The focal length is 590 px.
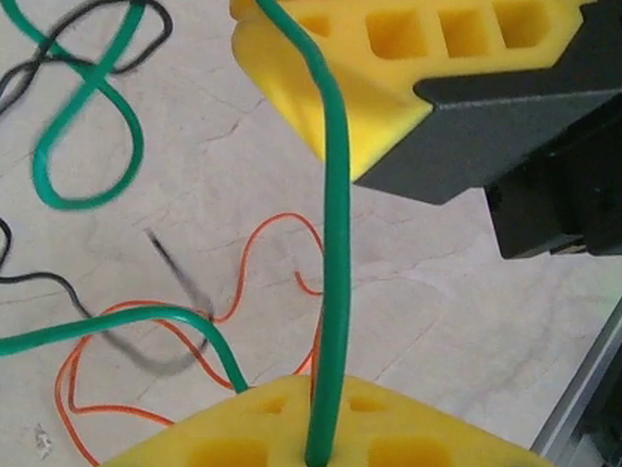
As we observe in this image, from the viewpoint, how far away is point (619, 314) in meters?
0.424

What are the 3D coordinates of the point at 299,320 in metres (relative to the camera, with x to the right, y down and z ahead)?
(-0.006, 0.040, 0.278)

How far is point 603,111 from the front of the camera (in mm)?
121

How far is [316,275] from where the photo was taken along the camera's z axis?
290mm

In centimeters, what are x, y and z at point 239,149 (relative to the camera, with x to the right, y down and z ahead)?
(-3.5, -4.1, 28.6)

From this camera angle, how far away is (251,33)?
0.107m

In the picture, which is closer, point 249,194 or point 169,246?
point 169,246

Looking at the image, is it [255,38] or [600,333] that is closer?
[255,38]

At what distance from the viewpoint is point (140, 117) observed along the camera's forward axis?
261mm

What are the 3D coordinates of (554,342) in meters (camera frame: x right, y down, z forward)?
(0.153, 0.068, 0.374)

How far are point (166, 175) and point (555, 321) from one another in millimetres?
266

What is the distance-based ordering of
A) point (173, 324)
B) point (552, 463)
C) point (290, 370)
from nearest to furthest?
point (173, 324)
point (290, 370)
point (552, 463)

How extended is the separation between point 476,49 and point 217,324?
18.3cm

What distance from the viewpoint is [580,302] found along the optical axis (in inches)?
15.86

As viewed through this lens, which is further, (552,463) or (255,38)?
(552,463)

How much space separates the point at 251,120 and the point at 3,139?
0.115 metres

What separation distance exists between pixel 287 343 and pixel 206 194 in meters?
0.077

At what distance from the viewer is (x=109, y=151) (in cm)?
24.9

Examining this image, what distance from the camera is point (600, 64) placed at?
0.323 feet

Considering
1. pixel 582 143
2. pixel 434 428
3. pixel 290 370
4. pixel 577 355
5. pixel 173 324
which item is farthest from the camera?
pixel 577 355

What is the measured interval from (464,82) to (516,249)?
0.066 m

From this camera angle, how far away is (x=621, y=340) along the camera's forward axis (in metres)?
0.414

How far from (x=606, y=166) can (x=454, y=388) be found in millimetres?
214
